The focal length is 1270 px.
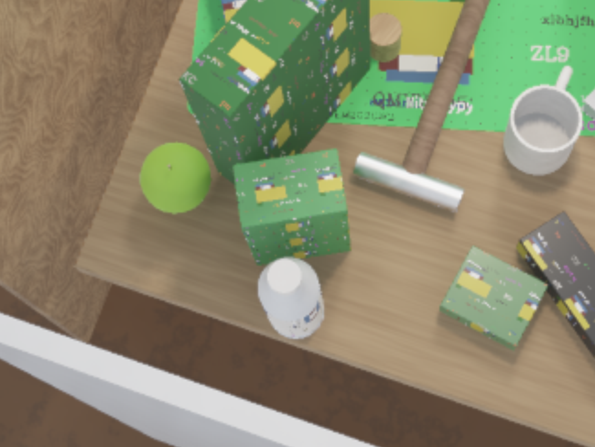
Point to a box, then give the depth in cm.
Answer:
[293, 206], 114.0 cm

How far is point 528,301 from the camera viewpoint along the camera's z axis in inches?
48.68

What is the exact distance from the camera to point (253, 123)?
1109 millimetres

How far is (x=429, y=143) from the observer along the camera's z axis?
1.286 m

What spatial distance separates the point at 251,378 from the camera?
2052 millimetres

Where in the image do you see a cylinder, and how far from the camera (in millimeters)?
(385, 37), 1293 millimeters

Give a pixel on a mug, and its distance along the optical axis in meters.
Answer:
(542, 127), 1.303 meters
